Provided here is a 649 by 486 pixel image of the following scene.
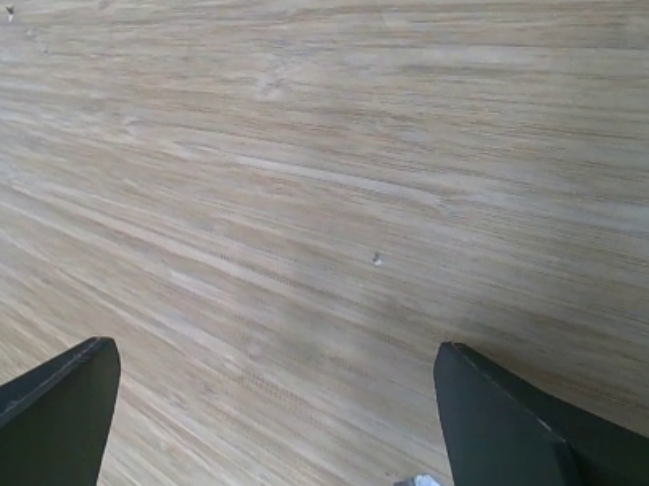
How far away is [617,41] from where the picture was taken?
0.129m

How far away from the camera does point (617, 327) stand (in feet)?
0.423

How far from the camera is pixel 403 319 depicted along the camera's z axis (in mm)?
162

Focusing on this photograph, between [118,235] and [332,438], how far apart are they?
0.412 feet

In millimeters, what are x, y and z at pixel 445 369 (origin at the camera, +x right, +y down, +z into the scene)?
(28, 29, 145)

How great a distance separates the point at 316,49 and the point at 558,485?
133mm

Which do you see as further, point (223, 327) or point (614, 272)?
point (223, 327)

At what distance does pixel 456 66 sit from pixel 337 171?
1.65 inches

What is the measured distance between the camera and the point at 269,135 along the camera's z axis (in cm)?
19.3

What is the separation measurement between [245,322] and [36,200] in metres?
0.156

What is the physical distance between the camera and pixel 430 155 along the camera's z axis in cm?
15.7

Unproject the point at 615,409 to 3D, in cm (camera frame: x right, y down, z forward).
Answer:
(5.9, 3.4, 12.9)

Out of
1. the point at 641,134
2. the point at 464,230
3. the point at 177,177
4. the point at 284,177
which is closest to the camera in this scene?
the point at 641,134

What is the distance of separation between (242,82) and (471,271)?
9.7 cm

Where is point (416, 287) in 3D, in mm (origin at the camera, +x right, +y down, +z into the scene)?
(23, 11, 159)

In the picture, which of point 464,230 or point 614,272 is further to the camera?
point 464,230

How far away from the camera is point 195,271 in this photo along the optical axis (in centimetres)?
21.7

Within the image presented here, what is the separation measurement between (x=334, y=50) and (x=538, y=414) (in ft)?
0.376

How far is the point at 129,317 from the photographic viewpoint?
9.64 inches

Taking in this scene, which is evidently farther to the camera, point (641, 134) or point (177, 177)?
point (177, 177)

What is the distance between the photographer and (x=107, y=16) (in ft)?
0.826

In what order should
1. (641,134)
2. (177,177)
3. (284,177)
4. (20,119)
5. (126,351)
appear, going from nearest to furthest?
(641,134), (284,177), (177,177), (126,351), (20,119)

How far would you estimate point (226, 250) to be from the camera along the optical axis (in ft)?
0.676
